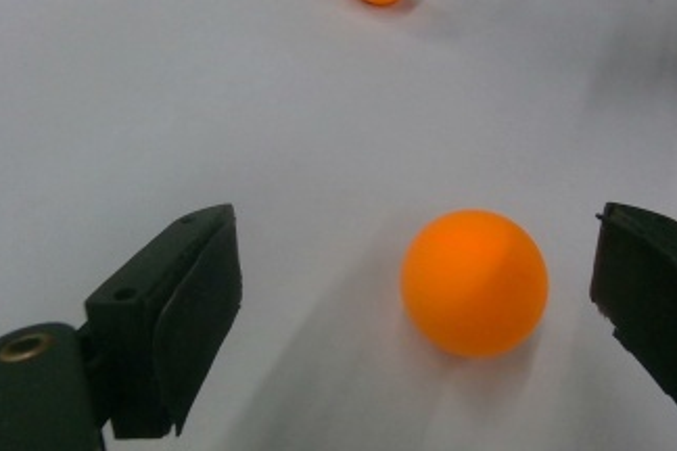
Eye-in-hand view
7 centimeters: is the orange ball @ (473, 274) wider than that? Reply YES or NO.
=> NO
